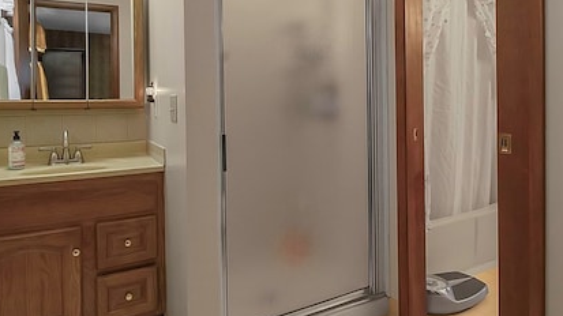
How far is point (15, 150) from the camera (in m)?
2.05
